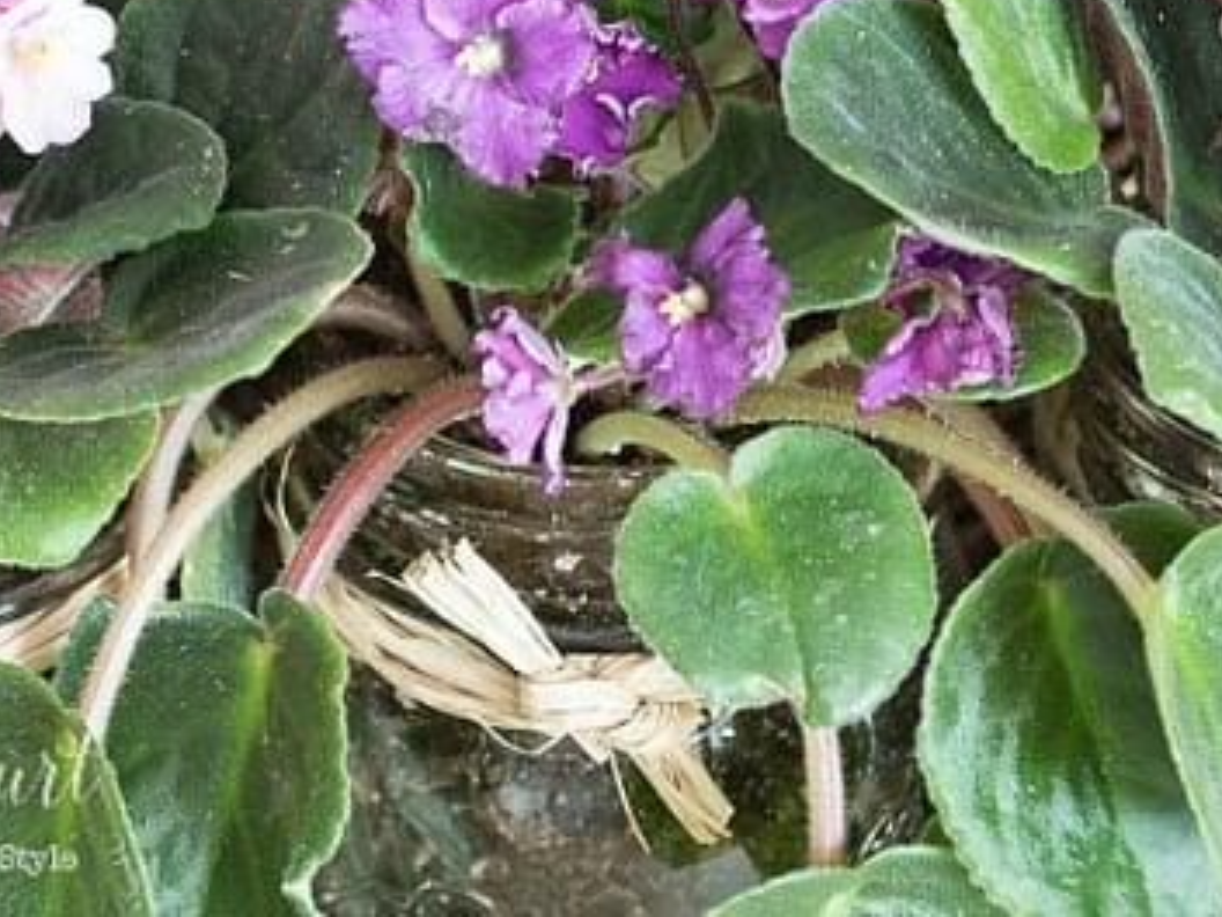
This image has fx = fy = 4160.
The spot at pixel (5, 463) has a depth from the camera of 623 millimetres.
In camera coordinates, the purple african violet flower seen at (473, 57) has a depth of 625 millimetres.
The distance from the camera to the flower stem seen at (966, 467) is 643 millimetres.
Judging by eye, the spot at pixel (411, 74) is 624 millimetres from the camera.
Along the camera's viewing axis, the spot at pixel (928, 303) is 635 millimetres out.
distance from the purple african violet flower seen at (473, 57) to the flower stem seen at (966, 467) is roughly 100 millimetres
